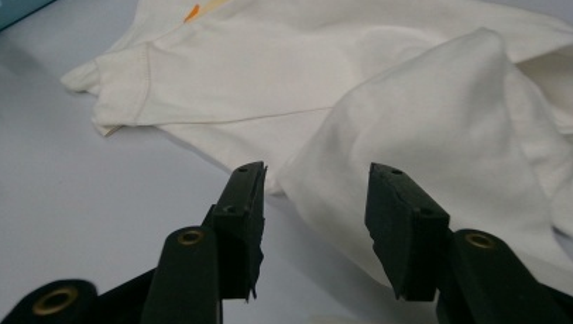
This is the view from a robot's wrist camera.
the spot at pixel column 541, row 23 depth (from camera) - 15.3 cm.
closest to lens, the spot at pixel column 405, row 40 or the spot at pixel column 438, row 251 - The spot at pixel column 438, row 251.
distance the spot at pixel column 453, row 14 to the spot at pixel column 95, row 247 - 24.4 cm.
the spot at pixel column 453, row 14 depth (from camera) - 17.7 cm.
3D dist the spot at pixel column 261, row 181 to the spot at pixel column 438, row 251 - 5.2 cm.
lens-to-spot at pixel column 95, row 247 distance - 17.0 cm.
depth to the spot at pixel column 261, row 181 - 9.5 cm.
